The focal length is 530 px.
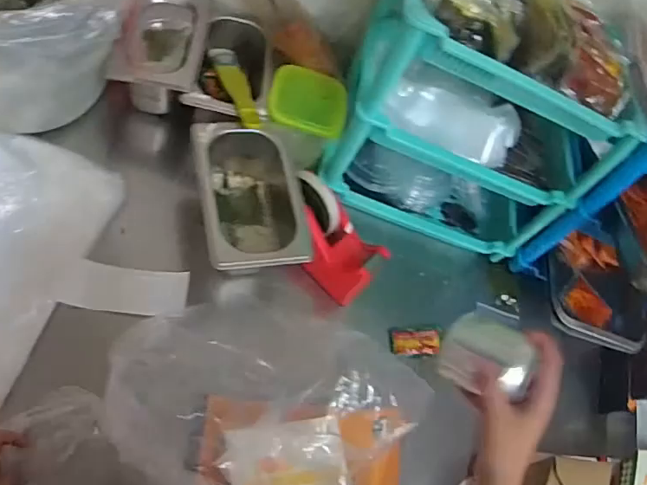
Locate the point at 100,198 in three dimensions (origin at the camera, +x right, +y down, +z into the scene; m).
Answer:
(-0.265, -0.050, 0.596)

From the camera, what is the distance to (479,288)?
2.477ft

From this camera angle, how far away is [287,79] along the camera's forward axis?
635mm

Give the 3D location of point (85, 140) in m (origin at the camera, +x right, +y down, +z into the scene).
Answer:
(-0.329, -0.140, 0.677)

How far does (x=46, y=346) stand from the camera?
0.514 meters

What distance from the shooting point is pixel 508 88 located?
486 mm

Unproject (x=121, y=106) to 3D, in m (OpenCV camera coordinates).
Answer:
(-0.276, -0.187, 0.678)

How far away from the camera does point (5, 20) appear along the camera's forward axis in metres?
0.388

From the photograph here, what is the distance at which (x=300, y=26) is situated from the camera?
63.3cm

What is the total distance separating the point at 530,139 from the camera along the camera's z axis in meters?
0.636

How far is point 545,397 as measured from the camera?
1.444 ft

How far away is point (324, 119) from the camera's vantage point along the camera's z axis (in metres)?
0.640
